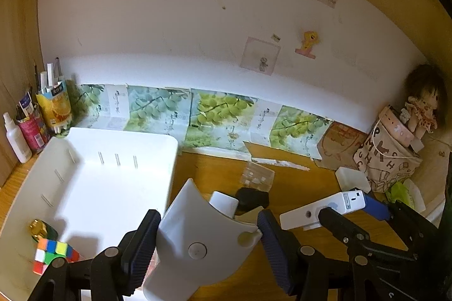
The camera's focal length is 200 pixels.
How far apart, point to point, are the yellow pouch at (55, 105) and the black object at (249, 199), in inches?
~18.6 inches
